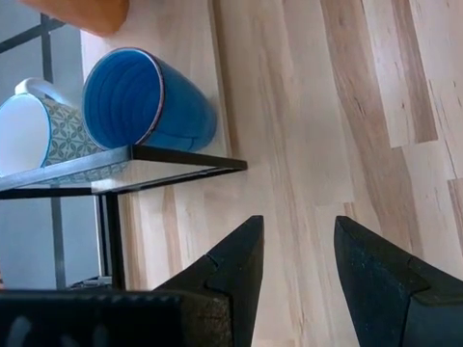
Input: If a card slides sideways across the lens and the plain blue mug located at (x=148, y=109) is still visible after the mid-table mug located at (x=40, y=138) is hidden, which side did the card come from, left or right?
a. right
b. left
Output: b
Input: If a gripper meant to grasp the rightmost of the plain blue mug located at (x=148, y=109) or the handle in the image slipped onto the other one, which did it end up grasping?
a. the plain blue mug
b. the handle
Output: b
Input: To bring the handle and the gripper together by moving only the gripper, which way should it go in the camera view: right or left?
a. right
b. left
Output: b
